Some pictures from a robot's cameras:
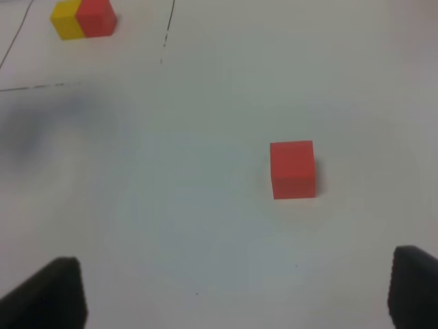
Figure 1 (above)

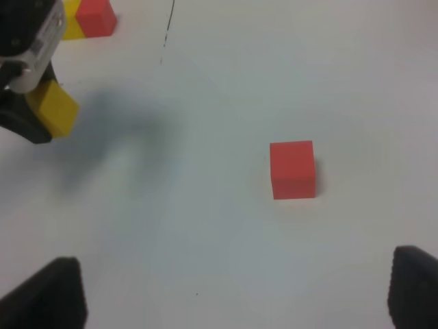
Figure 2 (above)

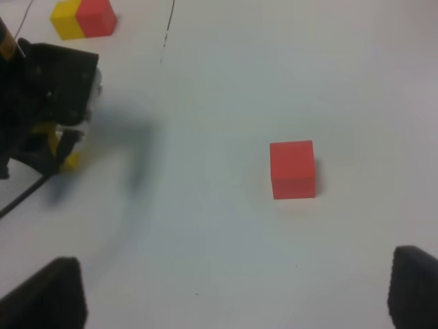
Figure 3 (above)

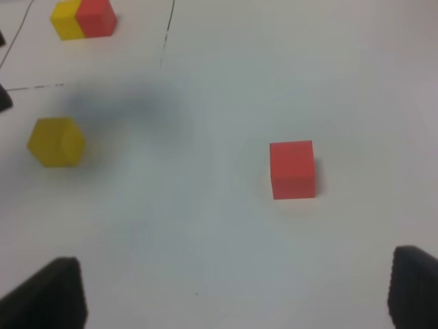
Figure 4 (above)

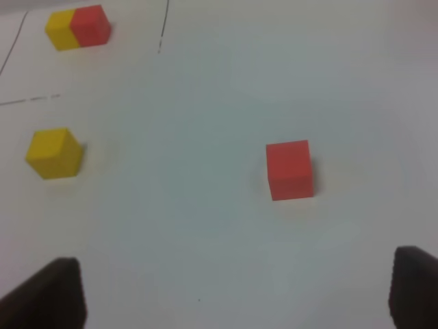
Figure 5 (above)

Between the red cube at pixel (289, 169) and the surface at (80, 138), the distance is 23.7 cm.
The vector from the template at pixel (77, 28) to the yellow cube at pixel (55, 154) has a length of 22.0 cm.
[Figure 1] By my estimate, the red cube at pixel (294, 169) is 33.8 cm from the camera.
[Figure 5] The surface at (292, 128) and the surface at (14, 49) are 41.2 cm apart.
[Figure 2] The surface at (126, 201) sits 38.3 cm from the camera.
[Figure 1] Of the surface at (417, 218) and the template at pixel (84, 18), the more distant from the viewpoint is the template at pixel (84, 18).
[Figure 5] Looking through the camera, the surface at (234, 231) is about 35.2 cm away.
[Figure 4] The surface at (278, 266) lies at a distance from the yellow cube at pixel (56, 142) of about 23.6 cm.
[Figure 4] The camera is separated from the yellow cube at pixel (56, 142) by 39.6 cm.
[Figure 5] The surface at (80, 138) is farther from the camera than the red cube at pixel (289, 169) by 11.1 cm.
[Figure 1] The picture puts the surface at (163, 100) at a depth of 46.5 cm.
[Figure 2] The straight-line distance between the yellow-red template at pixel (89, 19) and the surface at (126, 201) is 28.0 cm.
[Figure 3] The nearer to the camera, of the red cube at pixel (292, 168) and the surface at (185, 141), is the red cube at pixel (292, 168).
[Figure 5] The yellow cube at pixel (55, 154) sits 39.5 cm from the camera.
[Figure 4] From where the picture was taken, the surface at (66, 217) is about 37.9 cm away.
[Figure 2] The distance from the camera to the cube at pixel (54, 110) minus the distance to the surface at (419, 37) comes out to -14.5 cm.
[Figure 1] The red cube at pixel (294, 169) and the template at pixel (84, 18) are 35.9 cm apart.
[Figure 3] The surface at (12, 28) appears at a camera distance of 59.2 cm.
